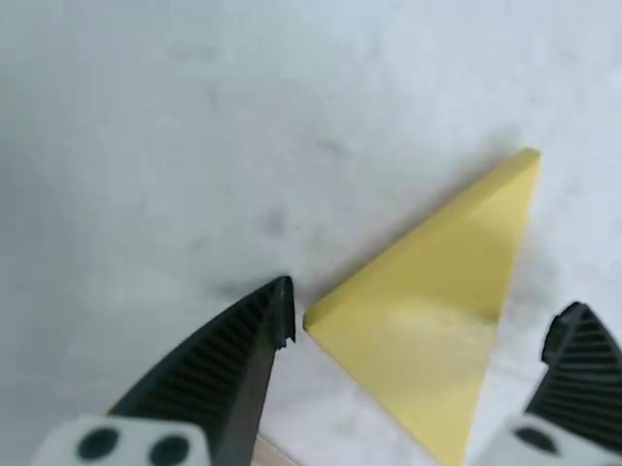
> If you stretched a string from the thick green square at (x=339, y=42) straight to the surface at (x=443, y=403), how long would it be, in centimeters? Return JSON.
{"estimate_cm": null}
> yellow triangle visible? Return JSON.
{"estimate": true}
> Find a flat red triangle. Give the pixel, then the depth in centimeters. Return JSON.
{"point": null, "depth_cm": null}
